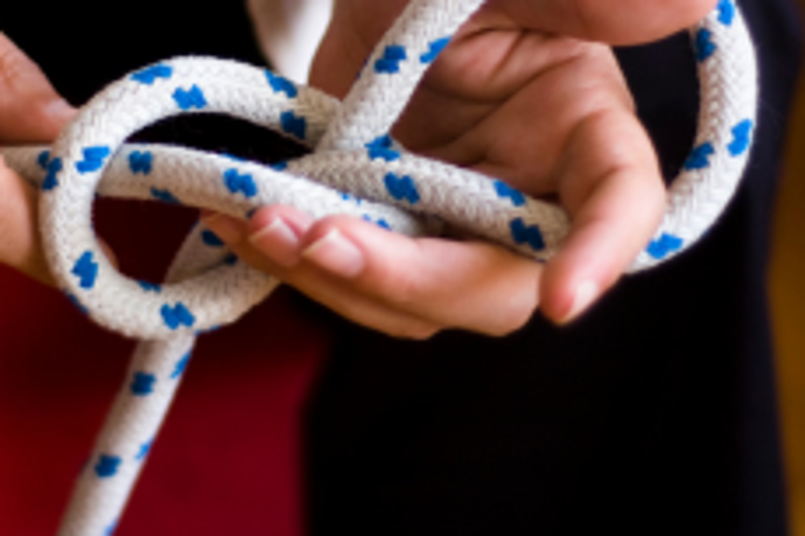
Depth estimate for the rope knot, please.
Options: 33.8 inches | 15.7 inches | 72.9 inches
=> 15.7 inches
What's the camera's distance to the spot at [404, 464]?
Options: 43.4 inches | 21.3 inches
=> 21.3 inches
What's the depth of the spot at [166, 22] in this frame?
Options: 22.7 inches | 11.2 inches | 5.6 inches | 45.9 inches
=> 22.7 inches
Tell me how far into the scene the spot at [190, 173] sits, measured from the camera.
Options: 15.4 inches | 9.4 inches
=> 15.4 inches
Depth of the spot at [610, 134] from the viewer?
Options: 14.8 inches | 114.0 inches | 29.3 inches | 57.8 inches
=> 14.8 inches
